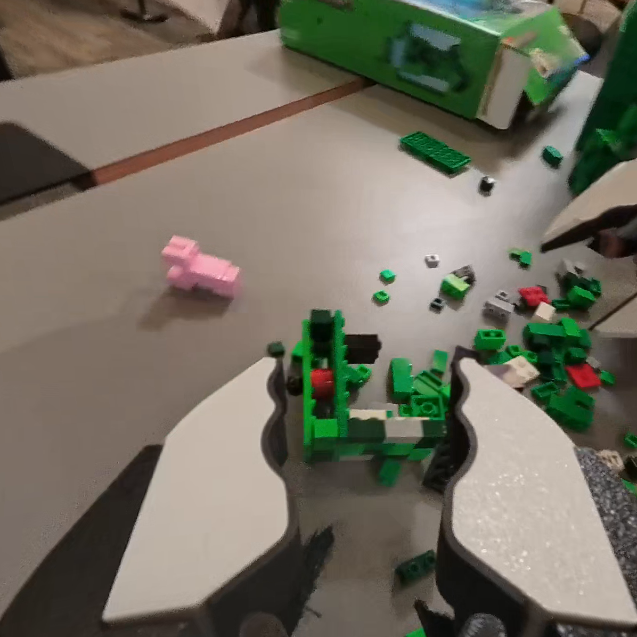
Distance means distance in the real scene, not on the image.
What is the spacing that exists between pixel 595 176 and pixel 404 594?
400 millimetres

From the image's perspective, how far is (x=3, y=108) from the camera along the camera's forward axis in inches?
16.12

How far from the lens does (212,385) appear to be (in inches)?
8.81

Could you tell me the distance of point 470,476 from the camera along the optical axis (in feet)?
0.25

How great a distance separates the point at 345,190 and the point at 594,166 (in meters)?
0.23

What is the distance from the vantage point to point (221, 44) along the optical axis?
575 millimetres

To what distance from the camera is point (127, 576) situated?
0.06 m

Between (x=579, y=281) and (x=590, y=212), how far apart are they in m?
0.12

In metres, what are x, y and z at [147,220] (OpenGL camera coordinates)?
(-0.111, 0.060, -0.320)

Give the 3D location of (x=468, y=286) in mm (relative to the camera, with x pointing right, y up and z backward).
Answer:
(102, 19, -284)

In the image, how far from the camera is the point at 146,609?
58 mm

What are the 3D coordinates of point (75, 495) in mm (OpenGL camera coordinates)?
(-98, -75, -179)

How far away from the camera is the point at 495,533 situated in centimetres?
6.4

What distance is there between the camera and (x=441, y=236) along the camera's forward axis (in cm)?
33.9

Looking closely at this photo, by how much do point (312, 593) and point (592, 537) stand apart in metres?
0.13

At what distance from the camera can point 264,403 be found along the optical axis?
0.341 ft
